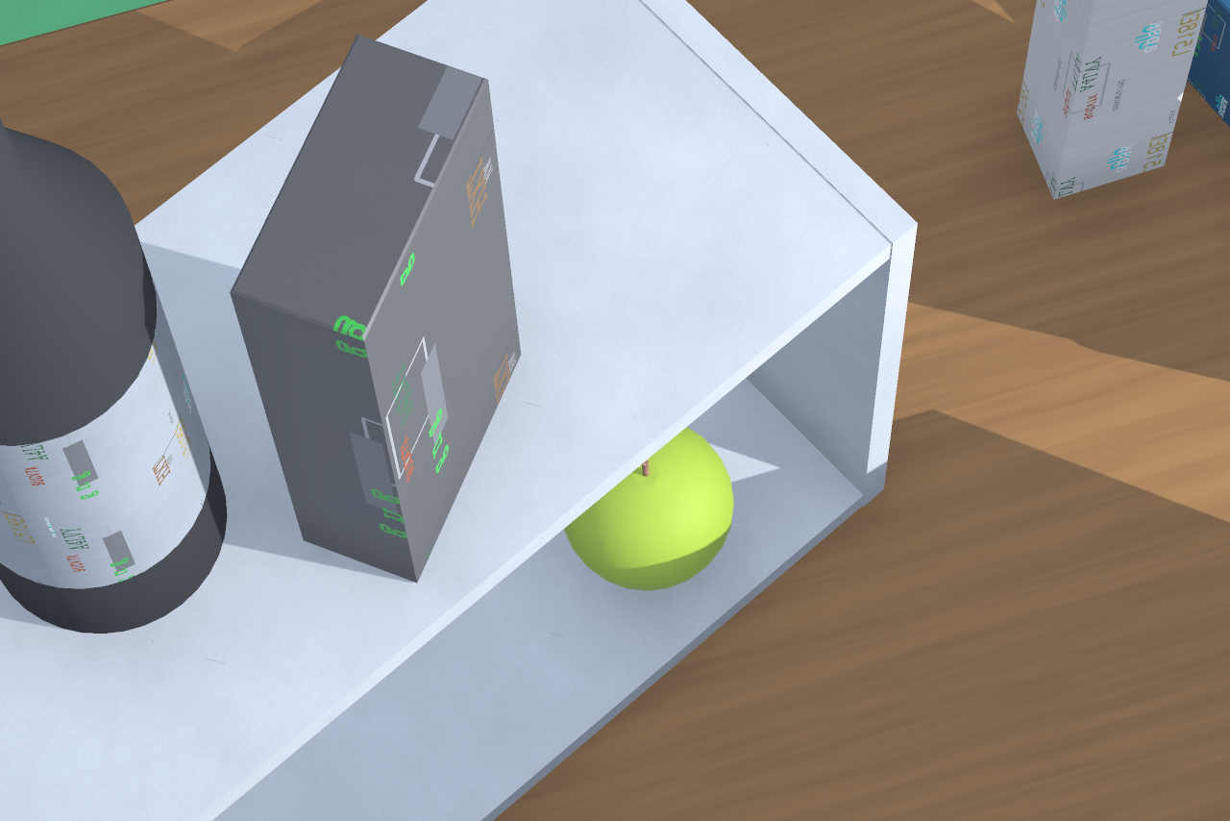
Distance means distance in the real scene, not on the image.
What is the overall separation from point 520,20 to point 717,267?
113 mm

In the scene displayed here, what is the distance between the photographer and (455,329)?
3.268 ft

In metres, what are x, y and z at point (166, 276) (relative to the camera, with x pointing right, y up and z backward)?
(-0.146, 0.044, -1.111)

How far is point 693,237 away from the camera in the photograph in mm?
1112

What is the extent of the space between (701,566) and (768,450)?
2.80 inches

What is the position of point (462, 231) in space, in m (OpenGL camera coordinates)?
(-0.043, 0.051, -0.962)

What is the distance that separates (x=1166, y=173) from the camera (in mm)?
1374

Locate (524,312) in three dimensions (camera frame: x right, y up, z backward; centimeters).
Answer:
(-2.9, 3.2, -110.3)

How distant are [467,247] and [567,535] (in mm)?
316

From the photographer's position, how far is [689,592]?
129.5cm

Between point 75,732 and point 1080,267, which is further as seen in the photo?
point 1080,267

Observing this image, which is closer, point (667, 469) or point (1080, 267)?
point (667, 469)

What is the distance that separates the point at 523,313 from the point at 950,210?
31.7 cm

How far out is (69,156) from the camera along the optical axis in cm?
90.3

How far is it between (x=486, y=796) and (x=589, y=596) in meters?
0.09

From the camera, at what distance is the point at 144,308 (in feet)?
3.02

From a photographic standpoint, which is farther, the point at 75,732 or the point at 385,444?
the point at 75,732

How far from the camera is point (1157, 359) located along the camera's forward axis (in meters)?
1.34

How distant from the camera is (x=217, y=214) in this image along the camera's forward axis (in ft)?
3.67

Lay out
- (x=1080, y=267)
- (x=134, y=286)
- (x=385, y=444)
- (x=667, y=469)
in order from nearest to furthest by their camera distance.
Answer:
1. (x=134, y=286)
2. (x=385, y=444)
3. (x=667, y=469)
4. (x=1080, y=267)

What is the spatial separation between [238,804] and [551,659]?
0.421 ft

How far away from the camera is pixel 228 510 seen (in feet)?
3.54

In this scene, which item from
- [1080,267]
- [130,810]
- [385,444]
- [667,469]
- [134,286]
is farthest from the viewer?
[1080,267]
